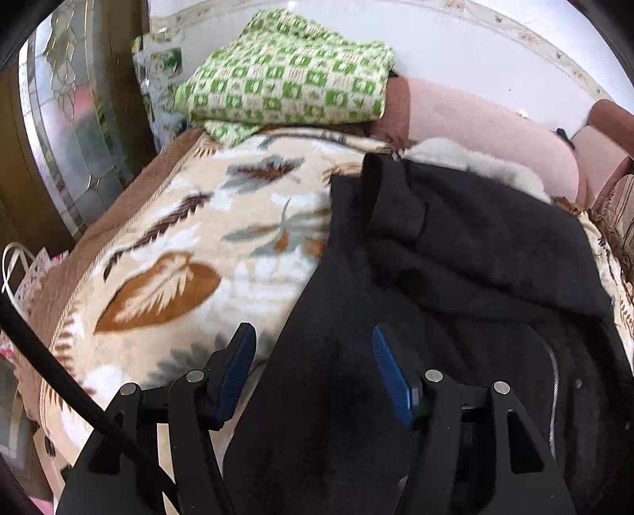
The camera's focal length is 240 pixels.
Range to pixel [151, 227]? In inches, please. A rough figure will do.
13 in

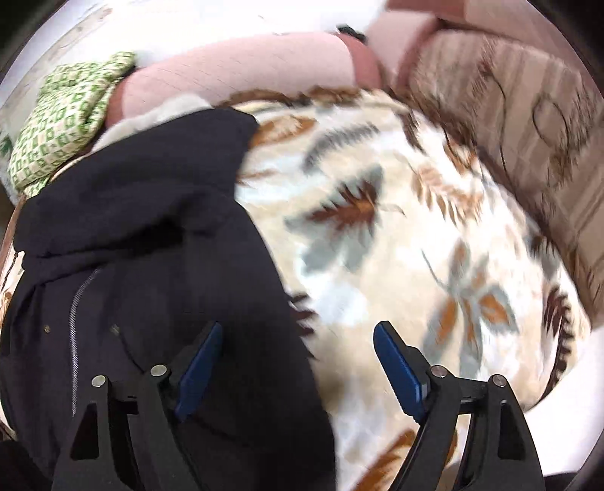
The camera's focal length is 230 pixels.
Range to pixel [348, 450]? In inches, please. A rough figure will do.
5 in

